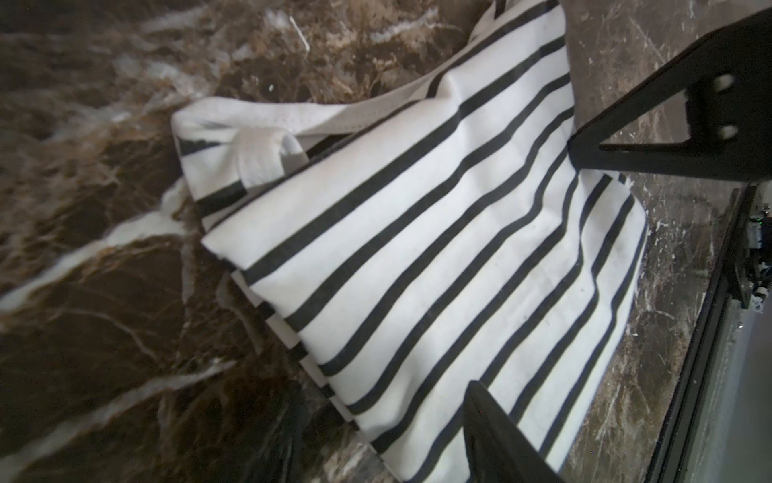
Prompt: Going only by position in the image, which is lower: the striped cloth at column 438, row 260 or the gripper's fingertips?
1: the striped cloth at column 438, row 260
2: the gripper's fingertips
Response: 2: the gripper's fingertips

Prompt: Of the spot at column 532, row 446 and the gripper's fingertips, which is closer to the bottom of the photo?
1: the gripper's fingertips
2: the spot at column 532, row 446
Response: 2: the spot at column 532, row 446

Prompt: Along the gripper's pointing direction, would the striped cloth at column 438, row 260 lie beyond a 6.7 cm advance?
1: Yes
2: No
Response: 2: No

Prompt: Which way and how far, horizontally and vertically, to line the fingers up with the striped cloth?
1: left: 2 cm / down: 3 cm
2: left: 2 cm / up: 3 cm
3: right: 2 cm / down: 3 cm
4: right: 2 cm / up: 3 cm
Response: 4: right: 2 cm / up: 3 cm

